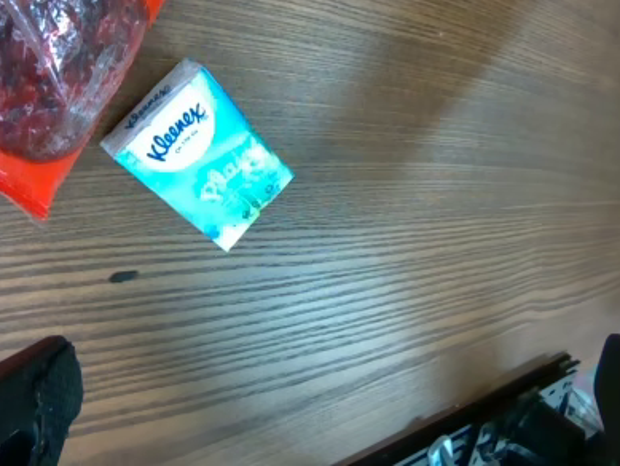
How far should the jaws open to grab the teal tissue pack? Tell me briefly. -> I'd estimate 1.9 in.
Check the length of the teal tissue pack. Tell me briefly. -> That's around 2.8 in.
